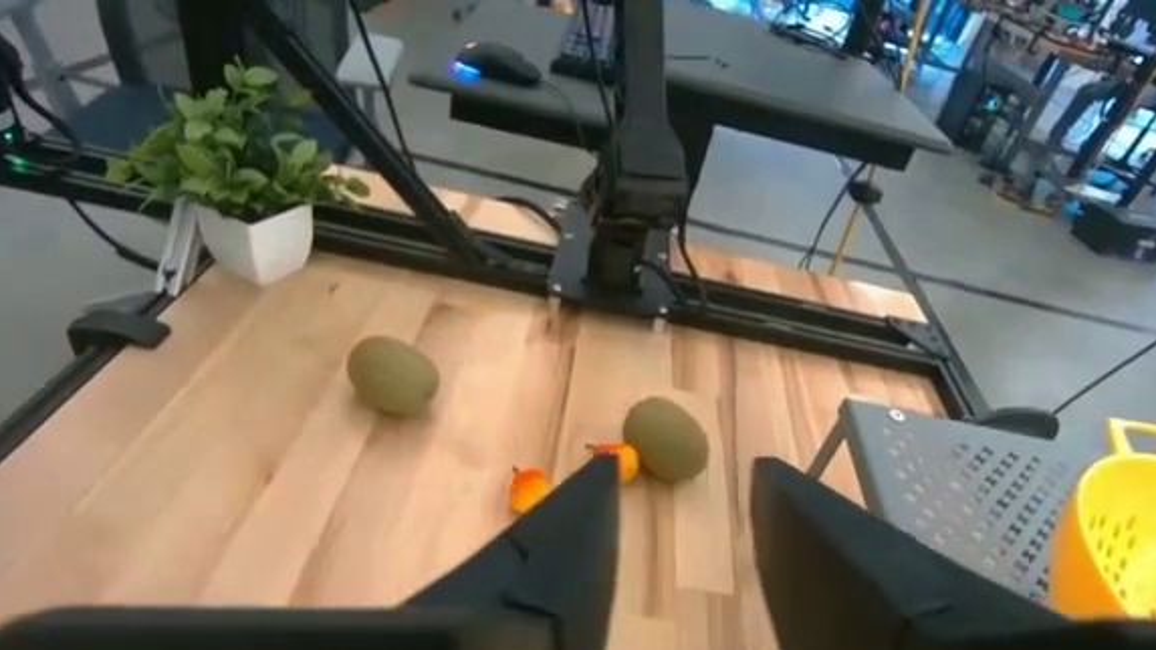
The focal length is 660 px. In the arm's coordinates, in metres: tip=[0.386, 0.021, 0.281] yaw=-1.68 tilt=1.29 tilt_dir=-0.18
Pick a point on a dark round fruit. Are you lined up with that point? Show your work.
Dark round fruit: at (392, 374)
Where the gripper would land if it went straight down: below the image
Offset right in the image ≈ -0.137 m
Offset up in the image ≈ 0.305 m
Image right, in the arm's axes = (cos(yaw), sin(yaw)) = (cos(-1.68), sin(-1.68)) = (-0.109, -0.994)
Image up, in the arm's axes = (-sin(yaw), cos(yaw)) = (0.994, -0.109)
Move = offset right * image right + offset up * image up = -0.137 * (-0.109, -0.994) + 0.305 * (0.994, -0.109) = (0.318, 0.103) m
New position = tip + move = (0.386, 0.021) + (0.318, 0.103) = (0.704, 0.124) m
Distance to move = sqrt(0.318^2 + 0.103^2) = 0.334 m
Lined up (within 0.02 m)? 0.334 >= 0.02, so no
